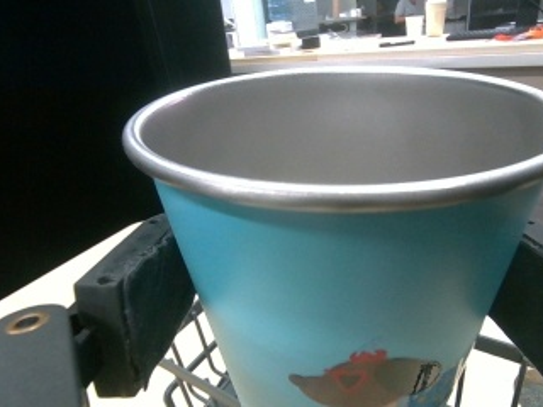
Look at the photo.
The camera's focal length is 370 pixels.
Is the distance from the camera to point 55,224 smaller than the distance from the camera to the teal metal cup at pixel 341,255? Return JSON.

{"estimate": false}

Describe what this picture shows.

A blue cup with a silver rim and a printed design sits between two black gripper fingers above a black wire basket, with a cluttered counter in the background.

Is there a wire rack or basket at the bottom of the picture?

Yes, black wire bars can be seen near the bottom.

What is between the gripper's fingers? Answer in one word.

Cup

